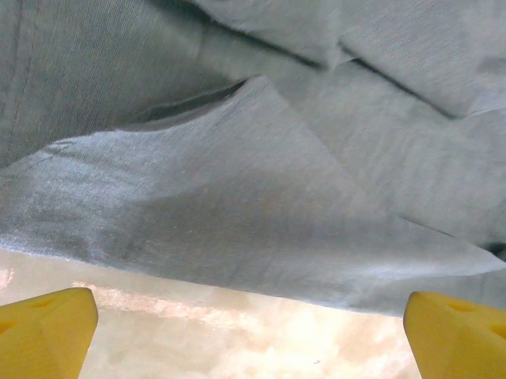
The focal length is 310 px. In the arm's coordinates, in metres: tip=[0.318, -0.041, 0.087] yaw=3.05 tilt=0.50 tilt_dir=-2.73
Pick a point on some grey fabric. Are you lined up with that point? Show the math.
Grey fabric: at (227, 197)
Going straight down, the gripper lands at: (187, 229)
Offset right in the image ≈ 0.022 m
Offset up in the image ≈ 0.015 m
Image right, in the arm's axes = (cos(yaw), sin(yaw)) = (cos(3.05), sin(3.05)) = (-0.996, 0.091)
Image up, in the arm's axes = (-sin(yaw), cos(yaw)) = (-0.091, -0.996)
Move = offset right * image right + offset up * image up = 0.022 * (-0.996, 0.091) + 0.015 * (-0.091, -0.996) = (-0.023, -0.013) m
New position = tip + move = (0.318, -0.041) + (-0.023, -0.013) = (0.295, -0.054) m
Distance to move = sqrt((-0.023)^2 + (-0.013)^2) = 0.026 m
Lined up (within 0.02 m)? 0.026 >= 0.02, so no
